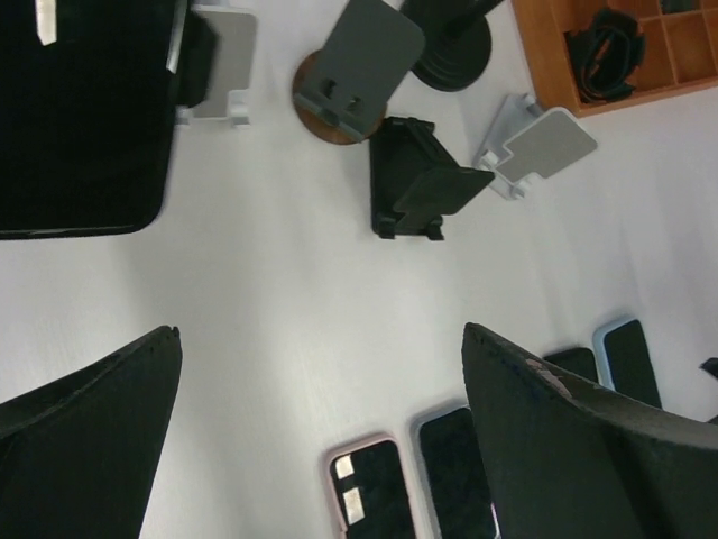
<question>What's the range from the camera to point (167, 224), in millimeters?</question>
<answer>391 millimeters</answer>
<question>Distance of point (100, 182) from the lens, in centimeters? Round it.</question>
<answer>15 centimeters</answer>
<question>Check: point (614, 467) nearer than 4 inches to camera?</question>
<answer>yep</answer>
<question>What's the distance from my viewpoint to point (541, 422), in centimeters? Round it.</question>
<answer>9 centimeters</answer>
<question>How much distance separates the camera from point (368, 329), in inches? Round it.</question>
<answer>18 inches</answer>
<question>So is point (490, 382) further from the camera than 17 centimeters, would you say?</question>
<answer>nope</answer>
